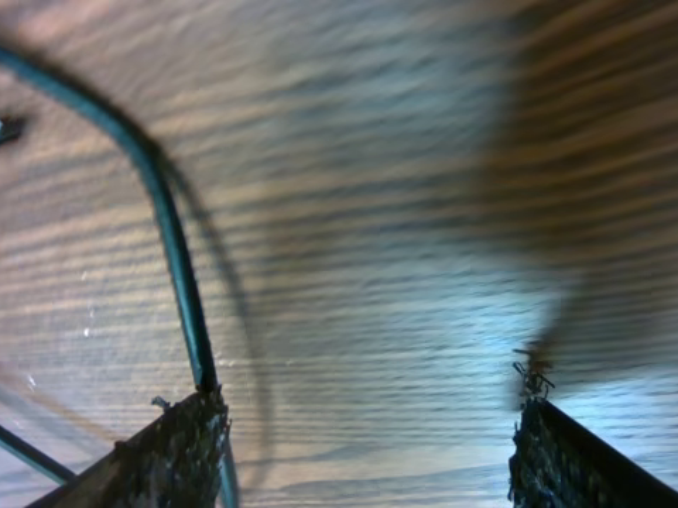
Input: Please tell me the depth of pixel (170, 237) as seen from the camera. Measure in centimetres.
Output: Approximately 10.4 centimetres.
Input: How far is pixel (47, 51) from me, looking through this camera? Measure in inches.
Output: Approximately 3.6 inches.
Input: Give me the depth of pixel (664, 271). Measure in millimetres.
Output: Approximately 73 millimetres.
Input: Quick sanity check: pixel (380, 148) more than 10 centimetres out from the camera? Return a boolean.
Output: False
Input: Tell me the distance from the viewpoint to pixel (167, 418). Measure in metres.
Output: Approximately 0.080 metres.
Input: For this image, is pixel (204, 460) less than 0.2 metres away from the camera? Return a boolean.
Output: True
